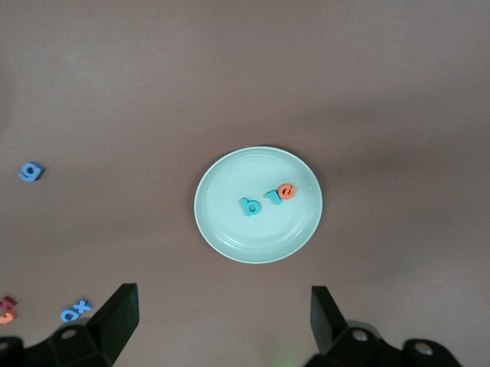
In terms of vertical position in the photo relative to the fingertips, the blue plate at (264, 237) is further up.
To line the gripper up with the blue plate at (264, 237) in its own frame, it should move 0.044 m right and 0.067 m down.
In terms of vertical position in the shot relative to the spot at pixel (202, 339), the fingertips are further up.
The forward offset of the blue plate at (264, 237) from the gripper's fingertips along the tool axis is 0.329 m.
